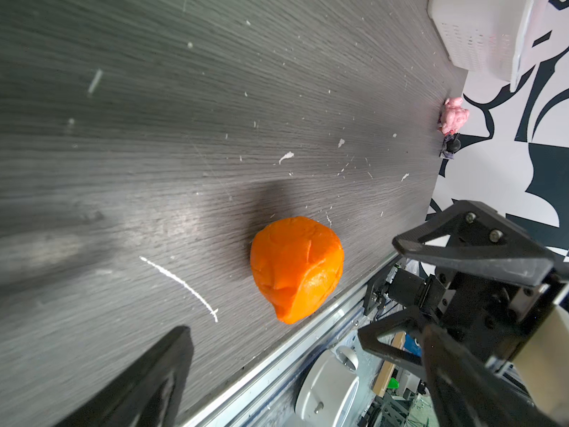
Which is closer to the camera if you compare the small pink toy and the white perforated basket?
The white perforated basket.
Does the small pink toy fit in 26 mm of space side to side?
Nope.
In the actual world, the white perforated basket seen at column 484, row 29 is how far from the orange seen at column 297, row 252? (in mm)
318 mm.
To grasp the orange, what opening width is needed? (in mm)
59 mm.
